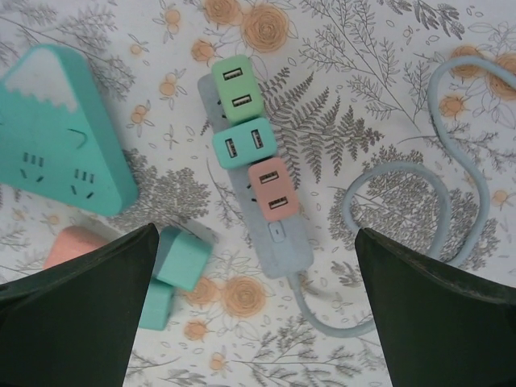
estimated width of the teal rectangular plug at (247, 143):
2.6 cm
the triangular teal power strip at (61, 155) to the grey plastic power strip at (280, 242) dist:
18.4 cm
the teal rectangular plug at (247, 143) major axis length:
4.0 cm
the teal rectangular plug at (247, 143) depth from viewpoint:
20.8 cm
